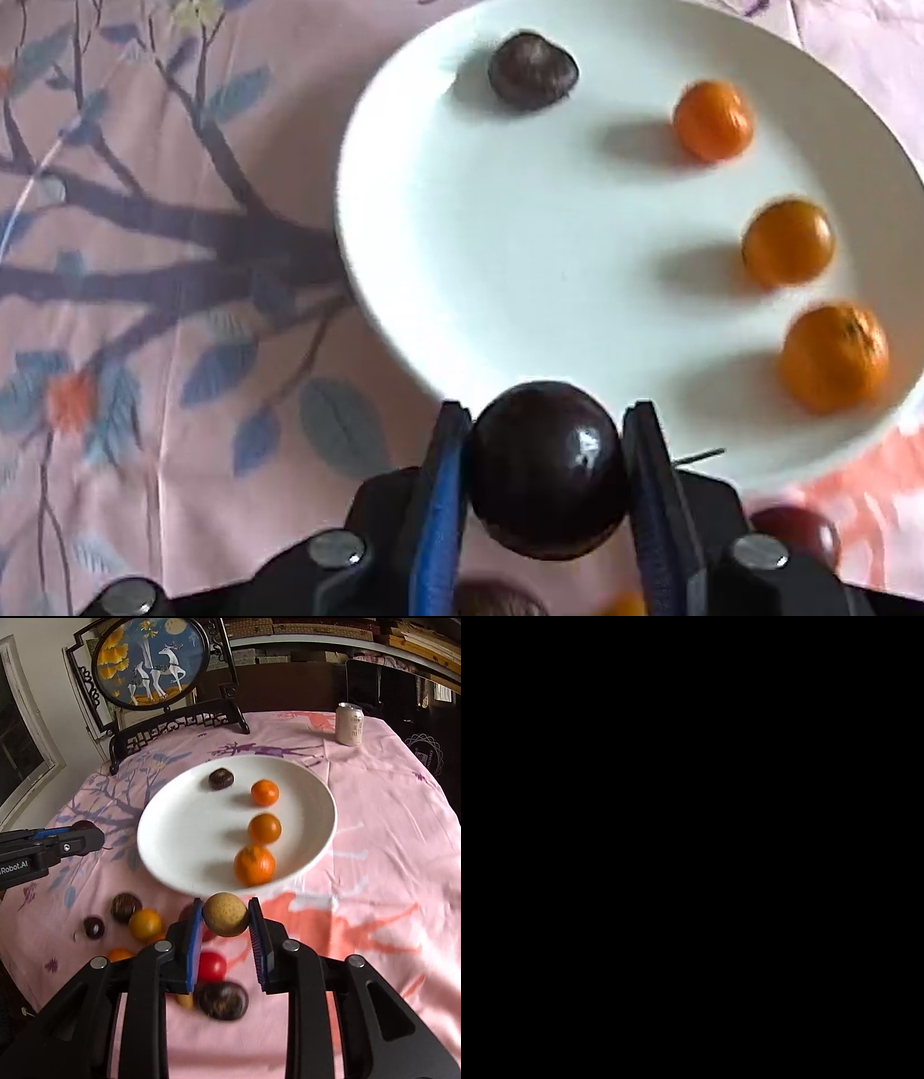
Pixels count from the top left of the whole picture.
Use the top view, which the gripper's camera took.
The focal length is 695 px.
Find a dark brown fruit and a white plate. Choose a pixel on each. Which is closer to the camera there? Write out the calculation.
Dark brown fruit: at (531, 70), depth: about 30.4 cm
White plate: at (497, 251), depth: about 27.1 cm
Depths: 27.1 < 30.4
Closer to the camera: white plate
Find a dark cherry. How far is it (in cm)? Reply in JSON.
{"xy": [546, 476], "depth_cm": 10.7}
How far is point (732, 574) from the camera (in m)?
0.072
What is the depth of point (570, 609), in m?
0.201
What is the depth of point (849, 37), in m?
0.396
